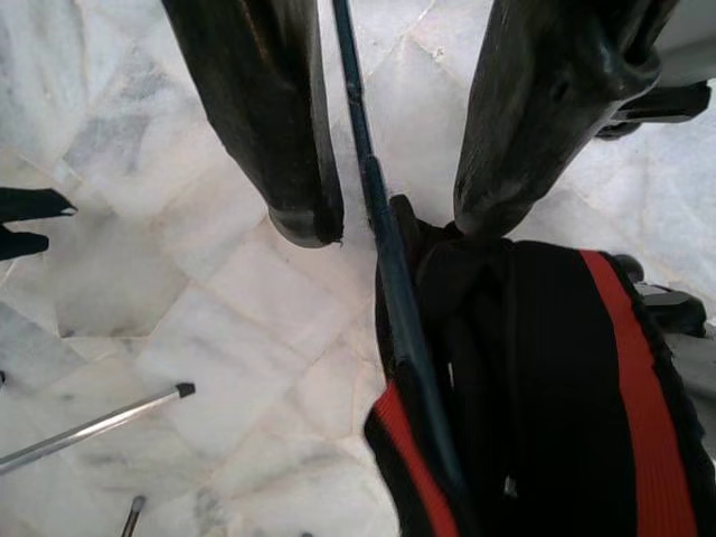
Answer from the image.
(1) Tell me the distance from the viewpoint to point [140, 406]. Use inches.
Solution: 33.2 in
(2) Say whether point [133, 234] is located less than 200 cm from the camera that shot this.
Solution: yes
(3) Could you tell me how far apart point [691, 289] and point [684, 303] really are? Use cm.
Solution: 45.8 cm
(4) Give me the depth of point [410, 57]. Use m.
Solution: 0.700 m
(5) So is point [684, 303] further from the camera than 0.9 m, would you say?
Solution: no
